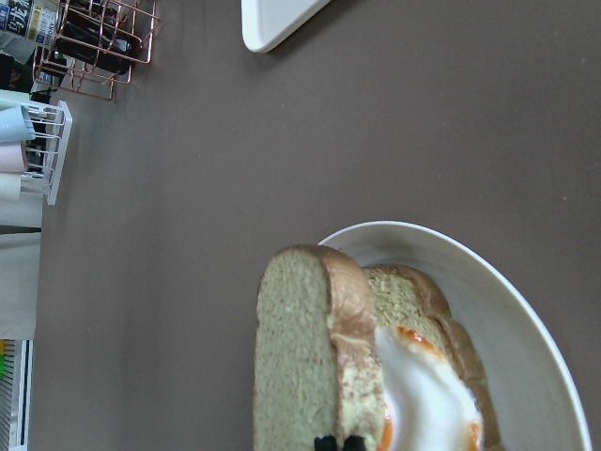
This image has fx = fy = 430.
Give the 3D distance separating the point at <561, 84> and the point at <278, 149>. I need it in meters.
Around 0.211 m
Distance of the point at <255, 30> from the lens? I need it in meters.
Around 0.386 m
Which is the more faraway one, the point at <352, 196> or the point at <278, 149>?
The point at <278, 149>
